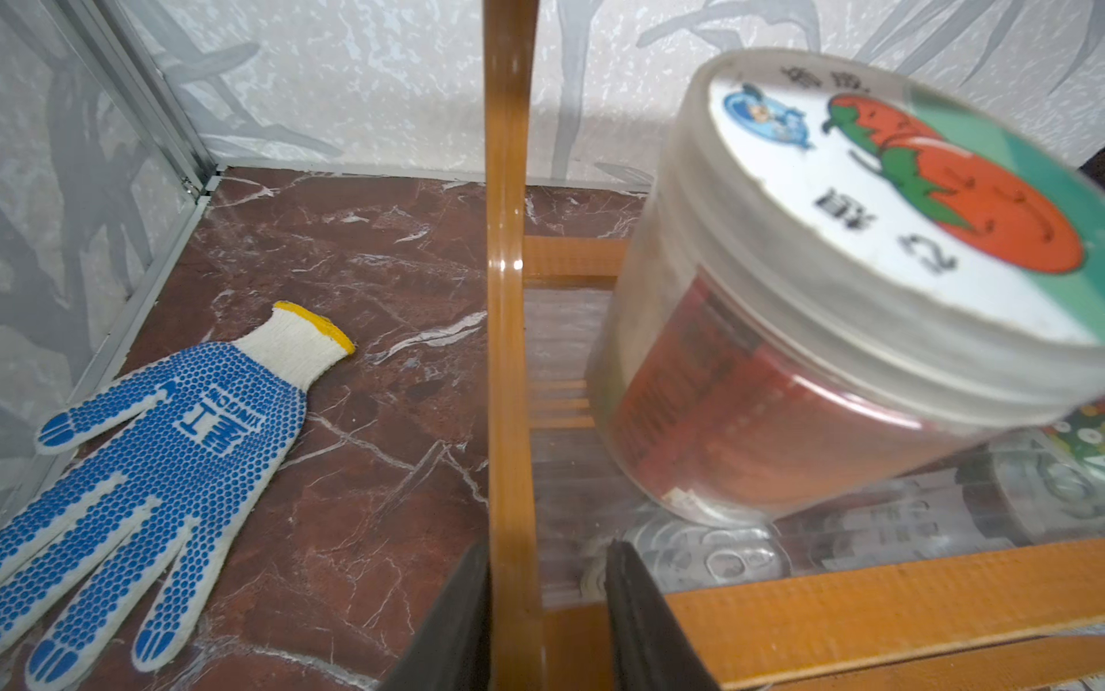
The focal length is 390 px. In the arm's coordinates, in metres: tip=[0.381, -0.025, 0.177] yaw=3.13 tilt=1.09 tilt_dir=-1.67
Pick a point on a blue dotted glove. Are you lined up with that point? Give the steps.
Blue dotted glove: at (151, 505)
Going straight down, the gripper lands at: (507, 605)
Offset right in the picture ≈ -0.213 m
Offset up in the picture ≈ 0.045 m
Picture right, in the arm's axes = (cos(yaw), sin(yaw)) = (cos(3.13), sin(3.13)) = (-1.000, 0.012)
Picture up, in the arm's axes = (-sin(yaw), cos(yaw)) = (-0.012, -1.000)
Move = offset right × picture right + offset up × picture up = -0.213 × (-1.000, 0.012) + 0.045 × (-0.012, -1.000) = (0.212, -0.048) m
New position = tip + move = (0.381, -0.025) + (0.212, -0.048) = (0.593, -0.073) m
Distance to move = √(0.212² + (-0.048)²) = 0.217 m
Lined up (within 0.02 m)? 0.217 ≥ 0.02, so no
